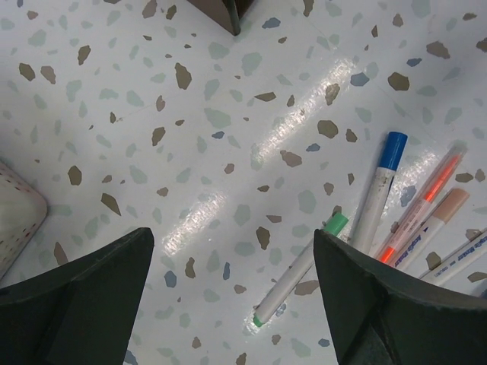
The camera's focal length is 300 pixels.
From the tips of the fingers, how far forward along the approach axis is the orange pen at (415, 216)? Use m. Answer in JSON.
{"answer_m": 0.062}
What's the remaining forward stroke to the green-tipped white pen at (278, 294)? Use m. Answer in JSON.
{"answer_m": 0.022}
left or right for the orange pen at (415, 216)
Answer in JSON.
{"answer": "right"}
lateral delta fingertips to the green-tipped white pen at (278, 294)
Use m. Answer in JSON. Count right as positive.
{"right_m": 0.035}
